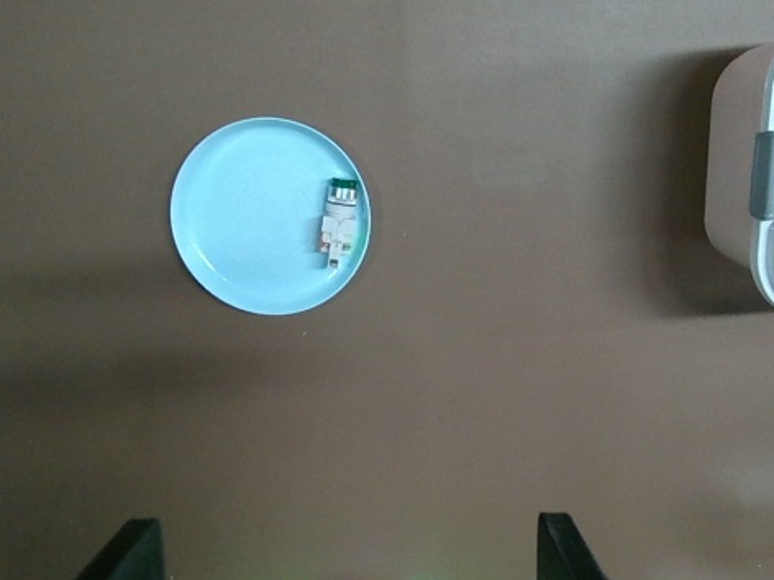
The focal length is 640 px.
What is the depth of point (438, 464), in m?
0.68
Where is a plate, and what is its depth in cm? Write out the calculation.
Pixel: (248, 197)
Edges: (171, 216), (369, 216)
Span in pixels = 369 - 171 = 198 px
Actual span ≈ 18.4 cm
Distance from the camera = focal length · actual span / span in pixels = 640 · 18.4 / 198 = 59.5 cm
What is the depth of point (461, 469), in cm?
68.2
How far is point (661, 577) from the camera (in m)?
0.73
